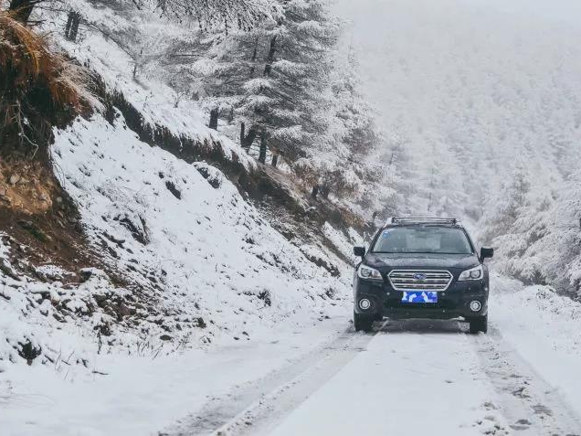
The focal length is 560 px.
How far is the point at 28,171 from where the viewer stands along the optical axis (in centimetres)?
712

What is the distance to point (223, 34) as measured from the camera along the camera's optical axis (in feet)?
65.6

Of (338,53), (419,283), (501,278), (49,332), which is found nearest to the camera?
(49,332)

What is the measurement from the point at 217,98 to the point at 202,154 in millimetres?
5392

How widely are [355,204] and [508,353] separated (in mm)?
32145

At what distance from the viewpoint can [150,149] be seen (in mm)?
12130

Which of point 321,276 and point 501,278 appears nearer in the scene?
point 321,276

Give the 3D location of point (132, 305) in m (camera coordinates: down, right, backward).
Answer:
(1.12, -2.01, -7.15)

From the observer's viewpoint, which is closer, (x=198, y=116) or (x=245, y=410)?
(x=245, y=410)

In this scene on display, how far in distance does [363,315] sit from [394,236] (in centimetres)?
198

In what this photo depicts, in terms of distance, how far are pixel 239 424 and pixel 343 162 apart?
817 inches

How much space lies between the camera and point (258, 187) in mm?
18449

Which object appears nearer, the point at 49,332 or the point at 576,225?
the point at 49,332

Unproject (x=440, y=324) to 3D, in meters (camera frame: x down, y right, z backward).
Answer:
(1.95, 2.77, -10.21)

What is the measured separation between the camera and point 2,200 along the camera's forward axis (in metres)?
6.49

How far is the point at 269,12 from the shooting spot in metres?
8.69

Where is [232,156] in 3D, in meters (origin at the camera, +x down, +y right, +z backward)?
(-1.83, -1.74, -16.76)

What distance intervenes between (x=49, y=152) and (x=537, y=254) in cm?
3324

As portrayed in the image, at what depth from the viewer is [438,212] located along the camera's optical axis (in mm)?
77262

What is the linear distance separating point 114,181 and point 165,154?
3306mm

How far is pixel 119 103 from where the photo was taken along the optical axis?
11.9 meters

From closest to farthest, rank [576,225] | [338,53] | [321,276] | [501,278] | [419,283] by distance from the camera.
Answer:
[419,283] < [321,276] < [338,53] < [576,225] < [501,278]

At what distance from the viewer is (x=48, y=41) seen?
714 centimetres
